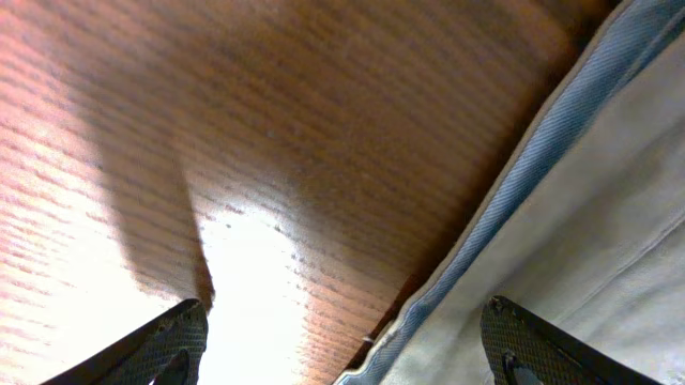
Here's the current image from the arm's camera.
hand-cam up/down offset from the tool axis to the garment seen at (638,32): up by 2.8 inches
L/R of the garment seen at (638,32) w.r.t. gripper: right
the garment seen at (638,32) range from camera: 3.4 inches
